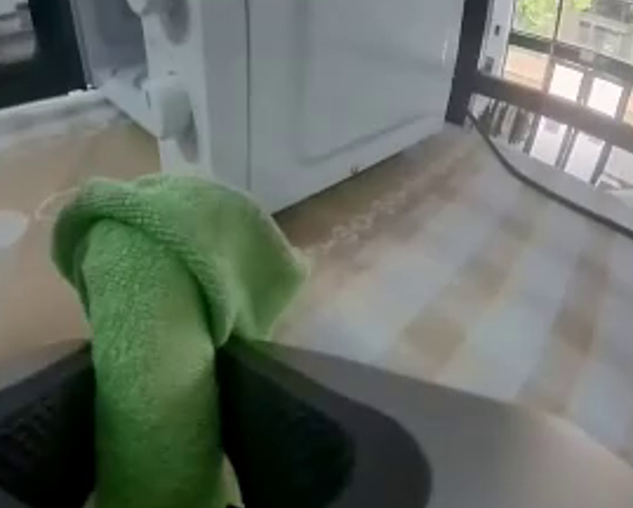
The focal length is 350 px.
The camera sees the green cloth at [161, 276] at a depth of 3 inches.
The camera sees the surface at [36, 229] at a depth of 9 inches.
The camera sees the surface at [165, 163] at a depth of 9 inches.
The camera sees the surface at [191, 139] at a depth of 8 inches.
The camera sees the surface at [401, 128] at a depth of 13 inches.
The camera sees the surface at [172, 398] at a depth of 3 inches.
